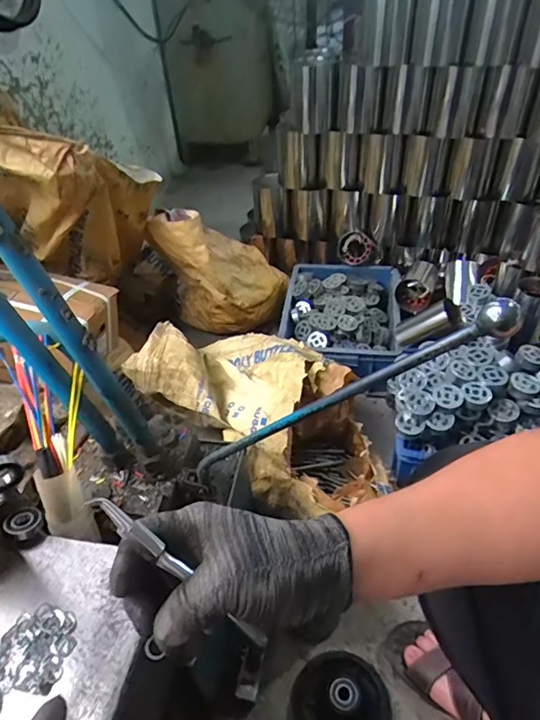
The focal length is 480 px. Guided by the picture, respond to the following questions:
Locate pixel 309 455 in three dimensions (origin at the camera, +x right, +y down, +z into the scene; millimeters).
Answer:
(87, 211, 1071)

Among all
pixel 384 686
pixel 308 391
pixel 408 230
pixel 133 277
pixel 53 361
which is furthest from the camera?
pixel 408 230

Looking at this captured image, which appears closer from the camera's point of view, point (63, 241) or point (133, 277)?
point (63, 241)

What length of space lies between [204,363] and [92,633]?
25.88 inches

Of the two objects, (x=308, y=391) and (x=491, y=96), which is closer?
(x=308, y=391)

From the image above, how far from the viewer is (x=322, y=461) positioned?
1058 mm

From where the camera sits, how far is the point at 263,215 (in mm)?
1612

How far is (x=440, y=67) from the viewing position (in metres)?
1.230

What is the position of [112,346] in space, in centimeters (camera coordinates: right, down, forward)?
(-35.2, -3.0, 108.3)

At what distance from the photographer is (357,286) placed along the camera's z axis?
54.21 inches

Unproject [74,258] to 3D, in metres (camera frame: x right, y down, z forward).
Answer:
(-0.456, -0.238, 1.128)

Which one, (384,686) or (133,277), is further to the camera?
(133,277)

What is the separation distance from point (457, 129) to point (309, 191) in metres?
0.433

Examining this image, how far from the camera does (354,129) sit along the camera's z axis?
53.27 inches

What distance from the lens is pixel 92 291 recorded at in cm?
103.5

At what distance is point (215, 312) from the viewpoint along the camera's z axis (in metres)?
1.363

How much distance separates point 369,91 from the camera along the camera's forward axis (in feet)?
4.273

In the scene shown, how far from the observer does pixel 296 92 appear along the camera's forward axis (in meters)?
1.347

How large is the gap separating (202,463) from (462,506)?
350 millimetres

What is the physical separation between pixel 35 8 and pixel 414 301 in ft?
4.386

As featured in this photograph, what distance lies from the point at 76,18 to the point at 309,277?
121.8 cm

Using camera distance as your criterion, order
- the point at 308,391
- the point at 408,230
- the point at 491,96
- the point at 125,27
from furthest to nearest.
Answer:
the point at 125,27 → the point at 408,230 → the point at 491,96 → the point at 308,391

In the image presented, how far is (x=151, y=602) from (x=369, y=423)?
3.100 ft
